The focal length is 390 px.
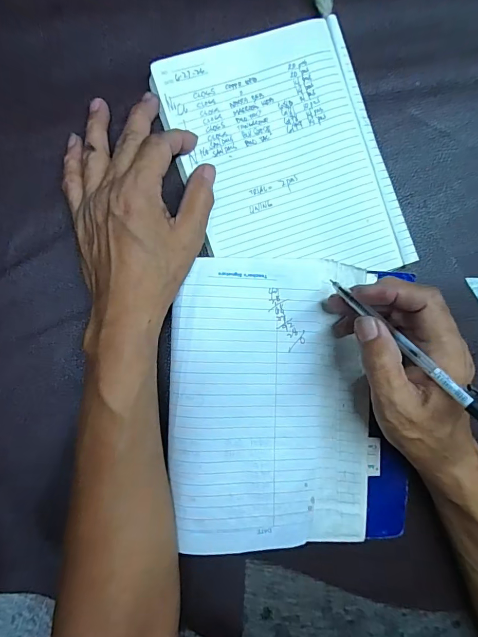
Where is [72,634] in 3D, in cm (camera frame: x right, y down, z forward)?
(-10.0, 19.0, 23.3)

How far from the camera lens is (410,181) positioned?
0.314 meters

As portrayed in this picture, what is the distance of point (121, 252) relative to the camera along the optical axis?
0.243 m

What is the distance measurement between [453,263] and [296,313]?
13.9cm

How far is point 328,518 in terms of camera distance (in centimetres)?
29.5

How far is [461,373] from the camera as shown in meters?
0.232

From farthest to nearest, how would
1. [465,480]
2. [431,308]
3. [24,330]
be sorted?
[24,330]
[465,480]
[431,308]

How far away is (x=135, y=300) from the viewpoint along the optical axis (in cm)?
24.4

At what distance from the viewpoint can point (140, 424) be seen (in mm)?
250

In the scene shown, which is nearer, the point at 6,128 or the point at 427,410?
the point at 427,410

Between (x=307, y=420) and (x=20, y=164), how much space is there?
0.283 meters

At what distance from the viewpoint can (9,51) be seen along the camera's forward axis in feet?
0.917

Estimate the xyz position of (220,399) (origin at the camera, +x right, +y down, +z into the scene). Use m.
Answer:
(-0.013, 0.059, 0.282)

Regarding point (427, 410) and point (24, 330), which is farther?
point (24, 330)

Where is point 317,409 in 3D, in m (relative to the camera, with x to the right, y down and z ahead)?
(0.060, 0.069, 0.295)

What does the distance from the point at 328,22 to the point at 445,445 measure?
317 millimetres

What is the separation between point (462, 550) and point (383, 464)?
0.260 ft

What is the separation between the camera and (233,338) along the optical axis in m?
0.286

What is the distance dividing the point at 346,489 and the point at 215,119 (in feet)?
0.982

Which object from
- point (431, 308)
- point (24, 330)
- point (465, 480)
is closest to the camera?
point (431, 308)

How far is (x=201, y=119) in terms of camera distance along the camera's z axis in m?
0.290

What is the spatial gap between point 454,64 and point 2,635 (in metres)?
0.567

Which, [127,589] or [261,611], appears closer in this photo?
[127,589]
